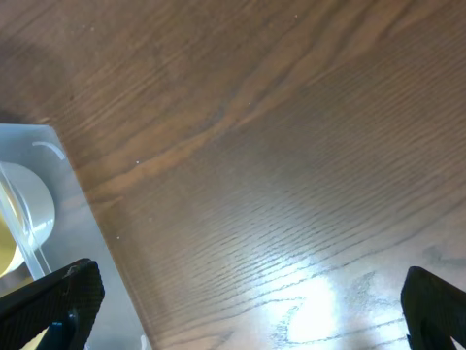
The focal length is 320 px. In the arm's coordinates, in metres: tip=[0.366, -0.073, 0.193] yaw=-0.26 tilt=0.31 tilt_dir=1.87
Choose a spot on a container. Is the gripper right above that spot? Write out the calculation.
Container: pixel (16, 152)
Where the gripper would land: (286, 176)
Error right in the image ≈ -0.235 m
Error up in the image ≈ 0.022 m
Image right, in the arm's axes = (cos(yaw), sin(yaw)) = (cos(-0.26), sin(-0.26)) = (0.966, -0.257)
Image up, in the arm's axes = (-sin(yaw), cos(yaw)) = (0.257, 0.966)
Move = error right · image right + error up · image up = -0.235 · (0.966, -0.257) + 0.022 · (0.257, 0.966) = (-0.221, 0.082) m
Target = tip + move = (0.366, -0.073) + (-0.221, 0.082) = (0.145, 0.009) m
Length of the move = √((-0.221)² + 0.082²) = 0.236 m
Lined up (within 0.02 m)? 0.236 ≥ 0.02, so no
